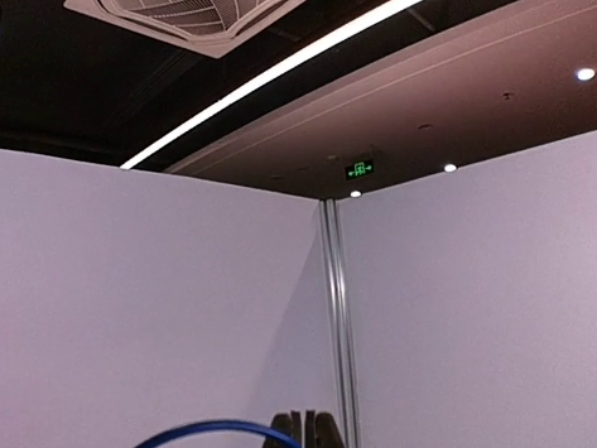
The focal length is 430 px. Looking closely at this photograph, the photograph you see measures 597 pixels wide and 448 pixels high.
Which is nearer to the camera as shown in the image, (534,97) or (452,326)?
(452,326)

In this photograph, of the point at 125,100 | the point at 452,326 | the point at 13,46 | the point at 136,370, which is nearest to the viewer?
the point at 136,370

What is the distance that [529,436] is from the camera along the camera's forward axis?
23.71 inches

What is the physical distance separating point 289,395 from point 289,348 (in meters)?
0.089

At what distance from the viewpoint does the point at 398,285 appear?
2.676 ft

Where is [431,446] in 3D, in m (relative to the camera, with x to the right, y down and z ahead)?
(0.253, 0.428, 0.726)

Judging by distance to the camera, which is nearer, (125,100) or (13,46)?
(13,46)

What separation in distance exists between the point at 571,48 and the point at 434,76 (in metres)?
0.896

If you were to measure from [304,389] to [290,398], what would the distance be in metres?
0.040

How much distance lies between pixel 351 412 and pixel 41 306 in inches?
25.25

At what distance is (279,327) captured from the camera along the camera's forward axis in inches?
30.62

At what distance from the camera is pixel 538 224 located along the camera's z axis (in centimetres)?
63.8

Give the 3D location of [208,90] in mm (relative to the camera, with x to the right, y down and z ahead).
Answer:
(-684, -1015, 3122)

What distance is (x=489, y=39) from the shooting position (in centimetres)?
209.2

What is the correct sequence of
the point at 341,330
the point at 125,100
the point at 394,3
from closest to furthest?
the point at 341,330, the point at 394,3, the point at 125,100

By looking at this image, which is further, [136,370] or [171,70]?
[171,70]

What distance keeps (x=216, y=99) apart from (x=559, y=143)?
2344mm

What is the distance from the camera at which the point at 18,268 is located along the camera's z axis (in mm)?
468

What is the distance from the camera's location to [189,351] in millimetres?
631

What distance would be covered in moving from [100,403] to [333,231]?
581mm

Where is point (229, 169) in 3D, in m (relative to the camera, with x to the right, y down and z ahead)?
(-0.647, -0.505, 3.958)

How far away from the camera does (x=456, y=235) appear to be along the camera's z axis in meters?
0.742

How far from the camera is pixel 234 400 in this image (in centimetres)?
67.0
